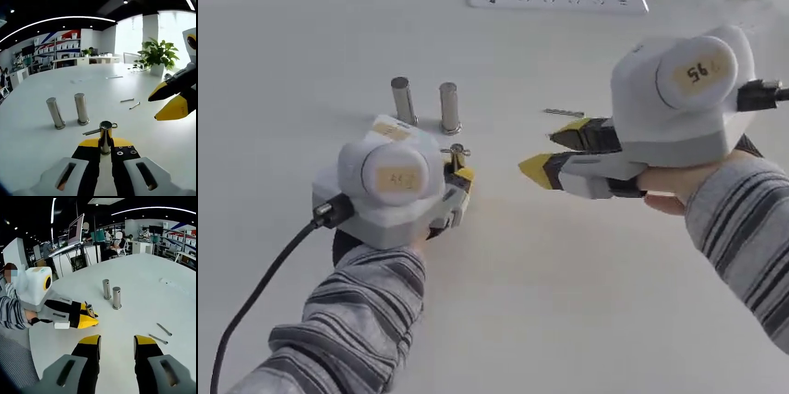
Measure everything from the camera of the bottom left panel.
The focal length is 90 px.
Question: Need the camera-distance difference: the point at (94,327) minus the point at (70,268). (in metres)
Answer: About -1.73 m

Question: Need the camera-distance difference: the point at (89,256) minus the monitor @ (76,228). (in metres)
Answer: About 1.39 m

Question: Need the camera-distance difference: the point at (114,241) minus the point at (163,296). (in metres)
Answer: About 1.89 m

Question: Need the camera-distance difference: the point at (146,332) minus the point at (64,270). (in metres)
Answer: About -1.74 m

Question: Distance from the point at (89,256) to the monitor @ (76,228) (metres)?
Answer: About 1.45 m

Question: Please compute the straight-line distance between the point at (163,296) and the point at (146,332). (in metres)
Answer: About 0.17 m

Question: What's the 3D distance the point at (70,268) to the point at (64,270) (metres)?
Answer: About 0.15 m

